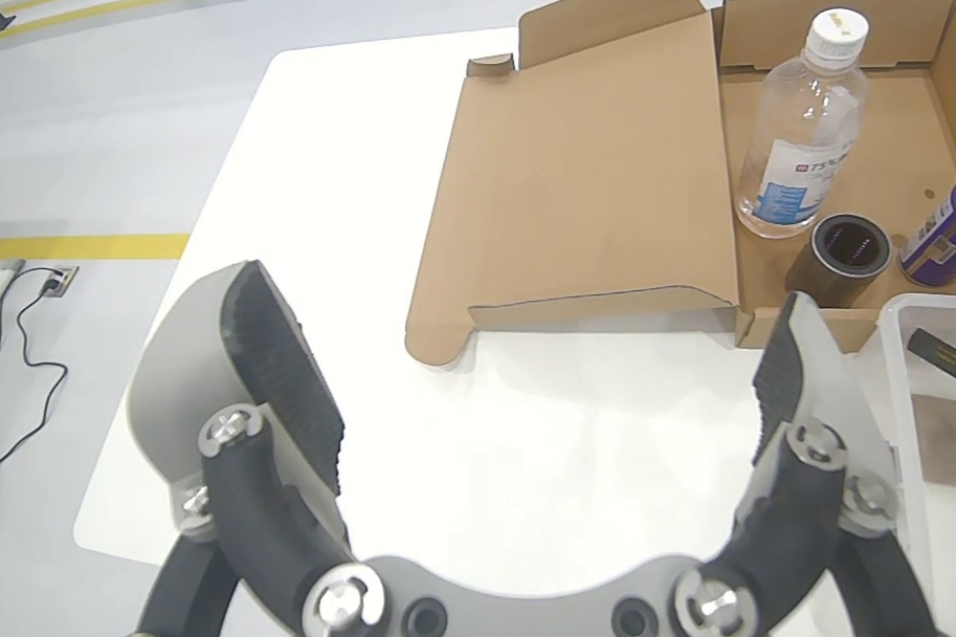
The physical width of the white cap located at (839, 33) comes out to 3 centimeters.
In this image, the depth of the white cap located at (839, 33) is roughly 27 centimeters.
